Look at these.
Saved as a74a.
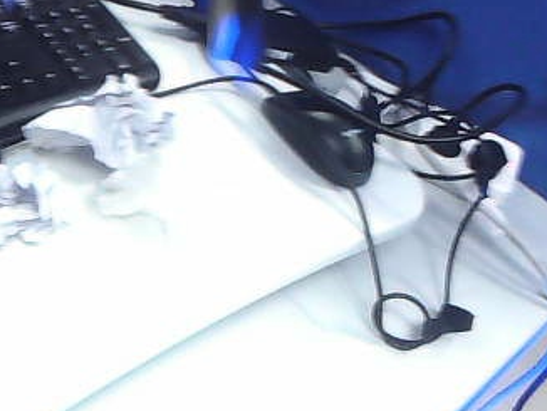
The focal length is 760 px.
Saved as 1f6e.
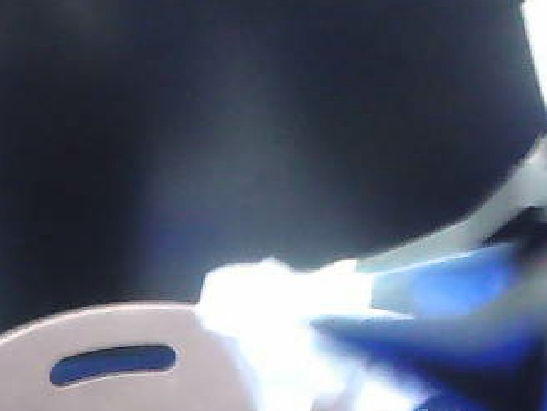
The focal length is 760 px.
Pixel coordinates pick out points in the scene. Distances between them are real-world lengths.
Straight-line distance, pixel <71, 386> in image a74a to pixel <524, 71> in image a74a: 55.0 cm.
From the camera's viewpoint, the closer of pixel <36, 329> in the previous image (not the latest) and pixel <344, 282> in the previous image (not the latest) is pixel <36, 329> in the previous image (not the latest).
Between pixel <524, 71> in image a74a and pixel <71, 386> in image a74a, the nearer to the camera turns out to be pixel <71, 386> in image a74a.
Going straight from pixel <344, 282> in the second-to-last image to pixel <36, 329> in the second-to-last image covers 26.7 cm.
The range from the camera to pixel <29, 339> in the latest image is 34.9 cm.
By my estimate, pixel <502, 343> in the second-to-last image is 61.6 cm from the camera.
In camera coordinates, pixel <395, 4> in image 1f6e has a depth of 49.8 cm.
